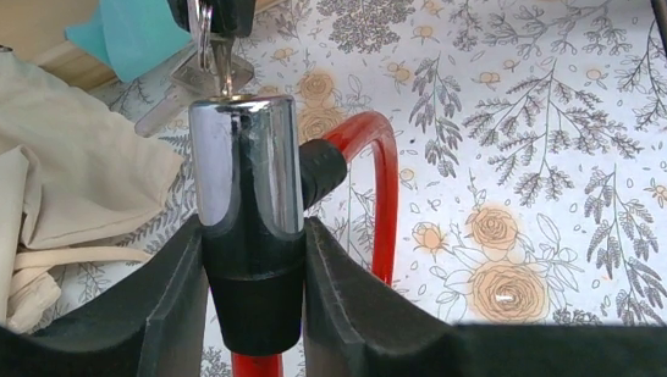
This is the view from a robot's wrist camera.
Identify the one closer to the camera: the spot at pixel [6, 175] or the spot at pixel [423, 82]. The spot at pixel [6, 175].
By what amount is the spot at pixel [145, 137] deeper than the spot at pixel [628, 221] in centimeters? 7.0 centimetres.
Out of the spot at pixel [536, 249] and the spot at pixel [40, 136], which one is the farther away? The spot at pixel [40, 136].
Looking at this photo, what's the depth of the spot at pixel [511, 154] in centimeters? 36.3 centimetres.
